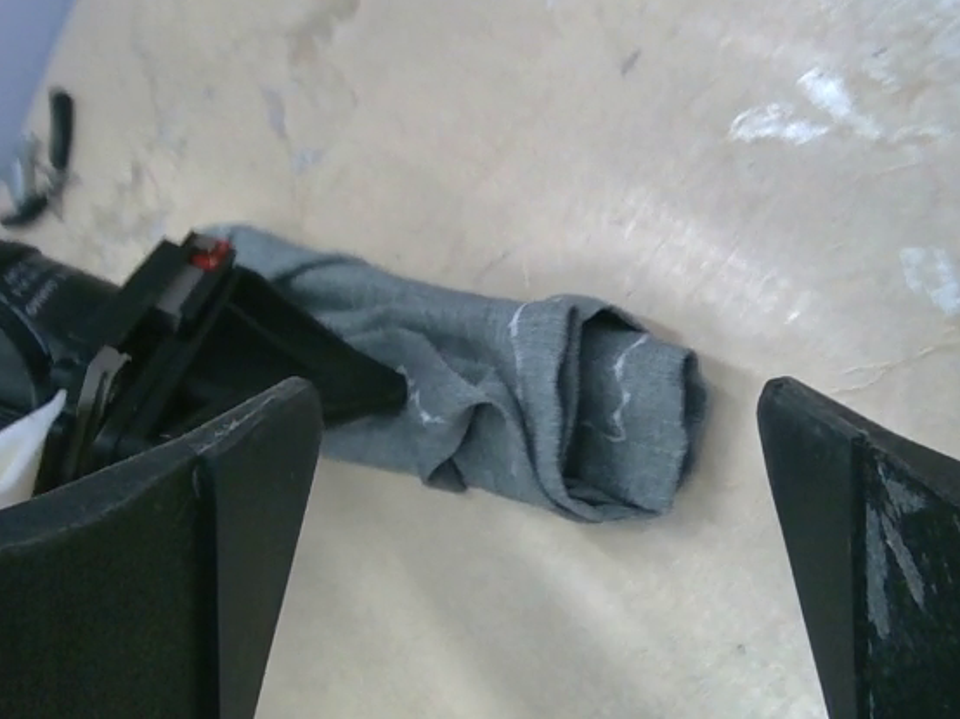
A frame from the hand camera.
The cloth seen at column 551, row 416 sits 4 inches from the gripper's fingertips.
